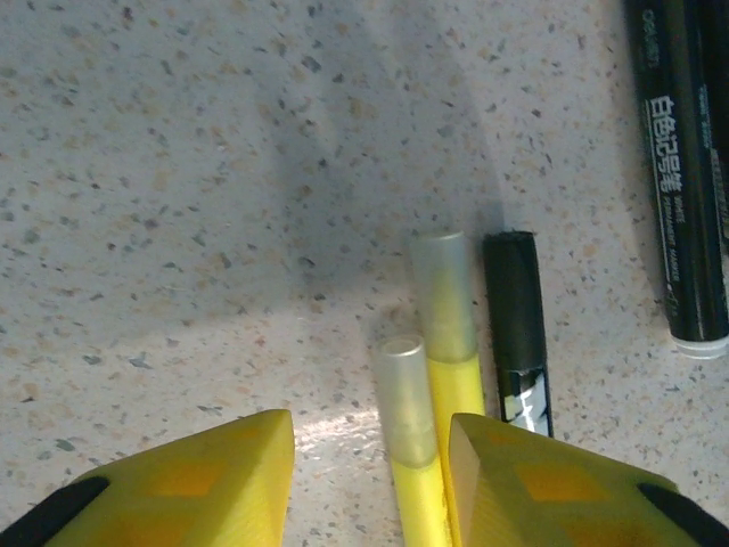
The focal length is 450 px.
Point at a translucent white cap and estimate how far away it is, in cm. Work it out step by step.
Location: (401, 369)
Edge pixels: (396, 337), (413, 466)
Size in pixels = √((413 − 396)² + (466 − 337)²) = 130 px
Actual size ≈ 3.7 cm
Distance from the camera = focal length × actual size ÷ size in pixels = 450 × 3.7 ÷ 130 = 12.8 cm
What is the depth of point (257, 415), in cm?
8.6
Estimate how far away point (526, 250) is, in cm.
12.1
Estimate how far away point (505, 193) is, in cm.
12.9
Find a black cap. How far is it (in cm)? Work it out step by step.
Location: (509, 251)
Edge pixels: (508, 233), (521, 370)
Size in pixels = √((521 − 508)² + (370 − 233)²) = 138 px
Actual size ≈ 3.9 cm
Distance from the camera = focal length × actual size ÷ size in pixels = 450 × 3.9 ÷ 138 = 12.7 cm
